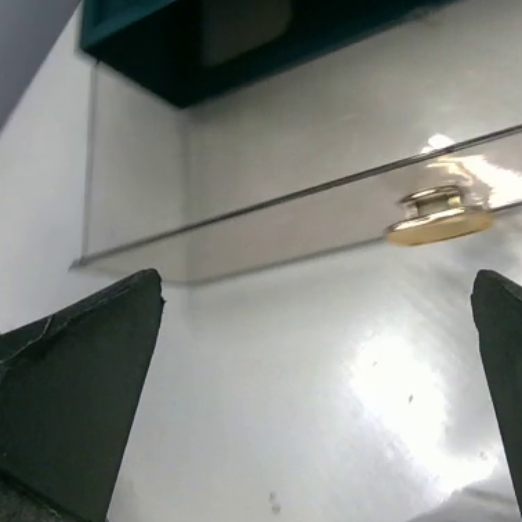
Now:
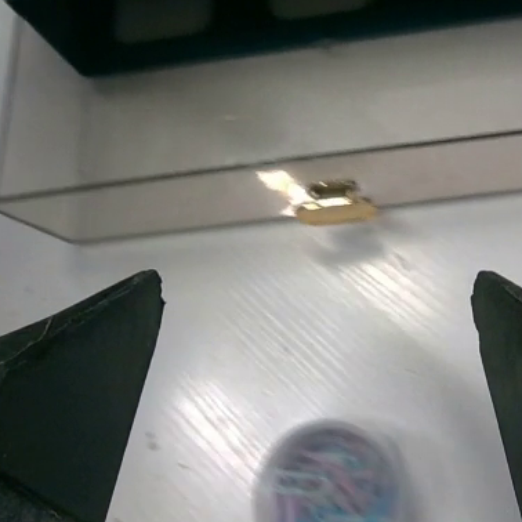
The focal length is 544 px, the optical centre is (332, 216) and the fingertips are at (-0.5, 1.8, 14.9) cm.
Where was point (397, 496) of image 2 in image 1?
out of view
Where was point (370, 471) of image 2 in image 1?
out of view
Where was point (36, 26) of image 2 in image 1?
[122, 70]
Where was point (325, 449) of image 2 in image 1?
out of view
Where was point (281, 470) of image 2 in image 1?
out of view
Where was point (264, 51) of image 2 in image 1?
[352, 38]
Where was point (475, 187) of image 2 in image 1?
out of view
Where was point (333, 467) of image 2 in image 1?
out of view
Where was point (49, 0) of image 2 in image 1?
[123, 40]
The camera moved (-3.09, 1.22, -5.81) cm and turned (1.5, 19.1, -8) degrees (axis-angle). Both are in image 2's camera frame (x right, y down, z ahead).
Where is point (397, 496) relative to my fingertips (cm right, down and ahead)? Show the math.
In image 1: out of view, so can't triangulate
Estimated depth ≈ 21.5 cm
Right of the camera = (x − centre x) × depth / focal length = (397 − 332) × 21.5 / 544 = 2.6 cm
Down from the camera = (y − centre y) × depth / focal length = (496 − 216) × 21.5 / 544 = 11.1 cm
From the fingertips = (right, down, depth) − fingertips = (2.6, 11.1, 21.5) − (-0.5, 1.8, 14.9) = (3.1, 9.3, 6.6) cm
If I closed now, would that point be between the fingertips? no
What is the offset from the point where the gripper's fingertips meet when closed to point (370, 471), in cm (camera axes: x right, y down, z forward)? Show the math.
In image 1: out of view, so can't triangulate
Estimated depth ≈ 22.0 cm
Right of the camera = (x − centre x) × depth / focal length = (370 − 332) × 22.0 / 544 = 1.5 cm
Down from the camera = (y − centre y) × depth / focal length = (471 − 216) × 22.0 / 544 = 10.3 cm
From the fingertips = (right, down, depth) − fingertips = (1.5, 10.3, 22.0) − (-0.5, 1.8, 14.9) = (2.0, 8.5, 7.1) cm
If I closed now, would that point be between the fingertips? no
